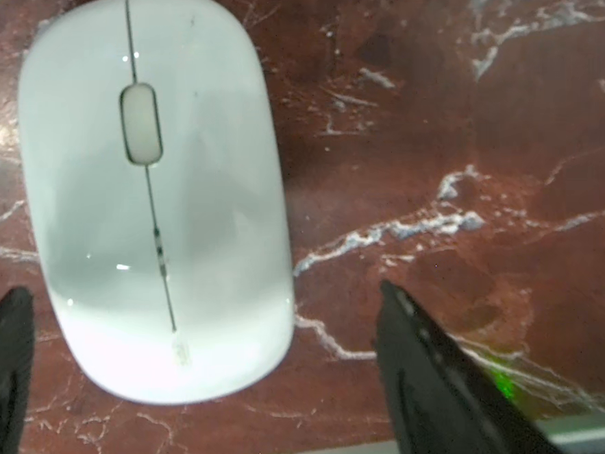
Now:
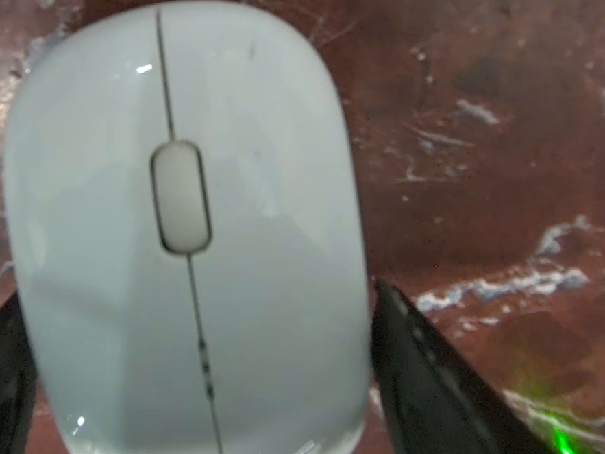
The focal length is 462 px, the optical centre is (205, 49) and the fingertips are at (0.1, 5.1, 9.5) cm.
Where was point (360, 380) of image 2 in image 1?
[279, 273]
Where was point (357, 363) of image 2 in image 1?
[276, 259]
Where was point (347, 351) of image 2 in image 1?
[268, 250]
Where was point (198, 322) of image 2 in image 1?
[153, 215]
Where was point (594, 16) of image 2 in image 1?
[456, 2]
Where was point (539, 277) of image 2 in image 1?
[443, 219]
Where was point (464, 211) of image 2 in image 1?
[375, 160]
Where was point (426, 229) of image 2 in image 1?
[346, 176]
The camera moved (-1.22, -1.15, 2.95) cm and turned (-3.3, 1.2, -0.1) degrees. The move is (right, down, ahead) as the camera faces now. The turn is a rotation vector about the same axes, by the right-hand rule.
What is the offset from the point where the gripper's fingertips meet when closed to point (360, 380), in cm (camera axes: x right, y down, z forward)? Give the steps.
In image 1: (279, 273)
Lens distortion: small
Corrected for the turn = (279, 273) rotated by (3.3, -1.2, 0.1) degrees = (267, 240)
Shift in y = 240 - 380 = -140 px
Pixels from centre = 240 - 49 = 191 px
Depth = (focal length * move down - pixels from centre * move ahead) / shift = (462 * (-1.15) - 191 * 2.95) / (-140) = (-531.3 - 563.45) / (-140) = -1094.75 / (-140) = 7.8 cm
Right of the camera ~ 2.6 cm
Down from the camera ~ 5.2 cm
From the fingertips = (right, down, depth) - fingertips = (2.6, 5.2, 7.8) - (0.1, 5.1, 9.5) = (2.5, 0.1, -1.7) cm
Between the fingers? maybe
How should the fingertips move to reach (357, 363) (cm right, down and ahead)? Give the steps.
In image 1: (276, 259)
Lens distortion: small
Corrected for the turn = (276, 259) rotated by (3.3, -1.2, 0.1) degrees = (264, 227)
Shift in y = 227 - 363 = -136 px
Pixels from centre = 227 - 49 = 178 px
Depth = (focal length * move down - pixels from centre * move ahead) / shift = (462 * (-1.15) - 178 * 2.95) / (-136) = (-531.3 - 525.1) / (-136) = -1056.4 / (-136) = 7.8 cm
Right of the camera ~ 2.6 cm
Down from the camera ~ 5.0 cm
From the fingertips = (right, down, depth) - fingertips = (2.6, 5.0, 7.8) - (0.1, 5.1, 9.5) = (2.5, -0.1, -1.7) cm
Between the fingers? maybe
